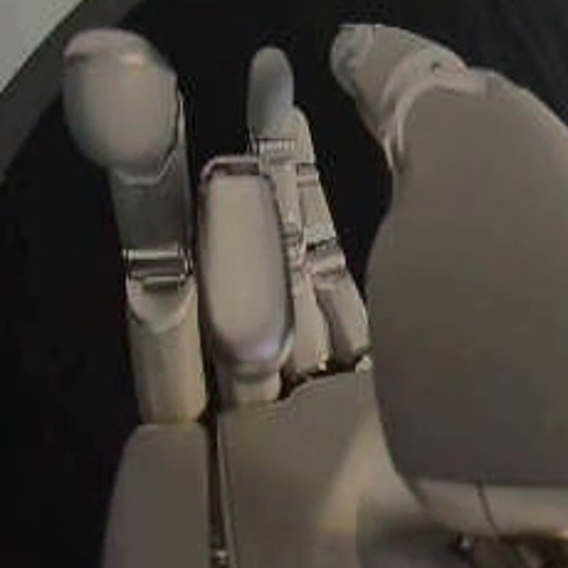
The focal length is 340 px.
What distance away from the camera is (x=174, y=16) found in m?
0.215

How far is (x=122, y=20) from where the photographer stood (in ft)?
0.666

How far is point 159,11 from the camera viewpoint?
0.210 m

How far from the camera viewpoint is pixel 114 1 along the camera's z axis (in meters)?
0.182
